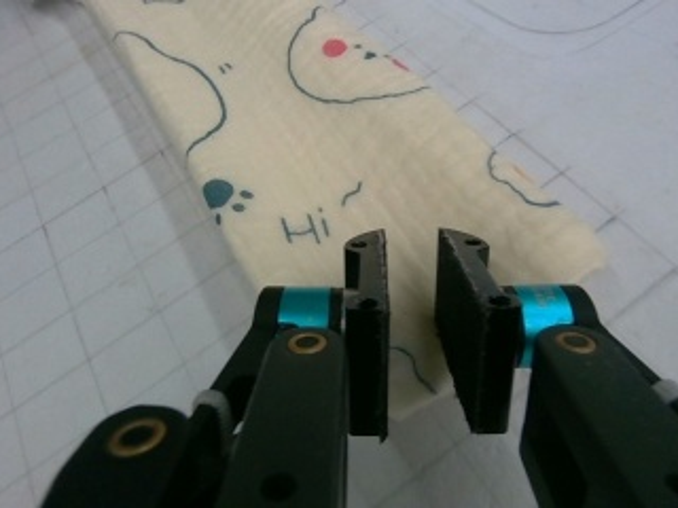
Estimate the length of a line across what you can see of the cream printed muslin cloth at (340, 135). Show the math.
Physical size ≈ 7.3 cm
Edges: (234, 247), (405, 68)
Apparent size = √((405 - 234)² + (247 - 68)²) = 248 px
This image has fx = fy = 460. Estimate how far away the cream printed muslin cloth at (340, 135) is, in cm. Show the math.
Depth = focal length × physical size / apparent size = 460 × 7.3 / 248 = 13.5 cm
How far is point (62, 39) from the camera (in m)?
0.212
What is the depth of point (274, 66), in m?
0.162
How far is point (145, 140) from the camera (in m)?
0.170
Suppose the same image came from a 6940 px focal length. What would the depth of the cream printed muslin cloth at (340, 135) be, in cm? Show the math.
Depth = focal length × physical size / apparent size = 6940 × 7.3 / 248 = 204.3 cm
